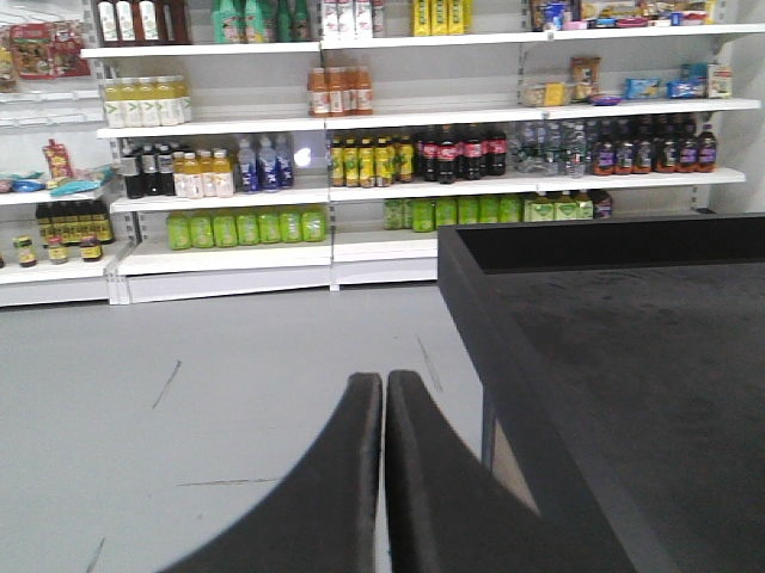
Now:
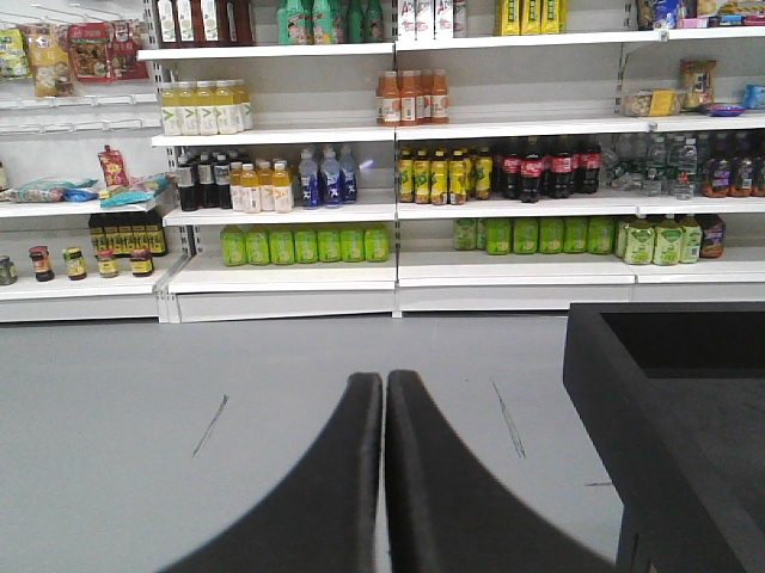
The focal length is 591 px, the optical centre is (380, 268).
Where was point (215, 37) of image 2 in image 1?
[155, 37]
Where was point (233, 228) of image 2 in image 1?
[178, 214]
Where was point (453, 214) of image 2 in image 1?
[380, 195]
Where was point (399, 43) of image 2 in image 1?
[324, 42]
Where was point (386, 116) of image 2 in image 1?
[316, 108]
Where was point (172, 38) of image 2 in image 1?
[114, 38]
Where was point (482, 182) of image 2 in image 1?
[405, 166]
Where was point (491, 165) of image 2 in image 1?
[413, 151]
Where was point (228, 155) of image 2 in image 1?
[170, 146]
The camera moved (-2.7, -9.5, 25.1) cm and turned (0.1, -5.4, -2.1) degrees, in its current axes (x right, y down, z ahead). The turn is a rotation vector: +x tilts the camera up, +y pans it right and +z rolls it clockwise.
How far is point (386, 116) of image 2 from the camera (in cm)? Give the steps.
In image 1: (316, 108)
Lens distortion: small
Without the rotation = (316, 108) rotated by (-0.1, 5.4, 2.1) degrees = (378, 109)
Parallax in x = 378 - 386 = -8 px, too small to triangulate
Depth by eye: about 216.9 cm
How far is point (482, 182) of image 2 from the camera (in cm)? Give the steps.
In image 1: (405, 166)
Lens distortion: small
Without the rotation = (405, 166) rotated by (-0.1, 5.4, 2.1) degrees = (465, 168)
Parallax in x = 465 - 482 = -17 px
Pixels from centre = 465 - 380 = 85 px
Depth = (focal length * move right - pixels from centre * move ahead) / parallax = (591 * (-2.7) - 85 * 25.1) / (-17) = (-1595.7 - 2133.5) / (-17) = -3729.2 / (-17) = 219.4 cm
